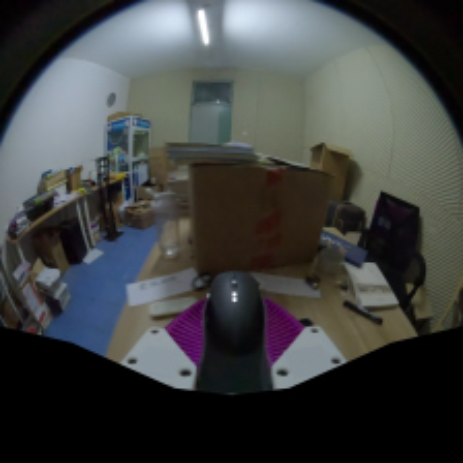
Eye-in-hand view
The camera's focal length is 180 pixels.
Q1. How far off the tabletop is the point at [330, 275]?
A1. 0.0in

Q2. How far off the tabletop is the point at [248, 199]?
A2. 8.8in

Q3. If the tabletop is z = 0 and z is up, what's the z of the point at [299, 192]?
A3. 9.7in

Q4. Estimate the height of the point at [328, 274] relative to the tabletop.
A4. 0.0in

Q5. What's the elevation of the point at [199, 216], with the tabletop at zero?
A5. 7.2in

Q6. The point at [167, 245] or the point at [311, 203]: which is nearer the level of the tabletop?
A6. the point at [167, 245]

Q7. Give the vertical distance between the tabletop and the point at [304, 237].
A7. 4.1in

